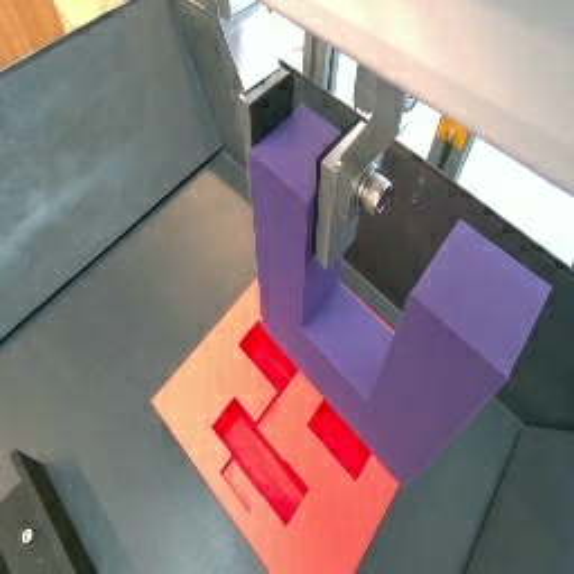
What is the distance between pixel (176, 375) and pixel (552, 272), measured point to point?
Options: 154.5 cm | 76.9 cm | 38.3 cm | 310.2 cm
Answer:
38.3 cm
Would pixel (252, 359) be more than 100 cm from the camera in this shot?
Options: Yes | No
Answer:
No
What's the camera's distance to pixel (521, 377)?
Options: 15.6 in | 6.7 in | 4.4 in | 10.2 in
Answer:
15.6 in
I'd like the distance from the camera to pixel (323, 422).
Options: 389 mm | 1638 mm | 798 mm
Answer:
389 mm
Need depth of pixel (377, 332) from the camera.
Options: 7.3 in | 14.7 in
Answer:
7.3 in
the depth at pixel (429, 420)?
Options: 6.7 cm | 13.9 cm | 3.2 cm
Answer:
13.9 cm
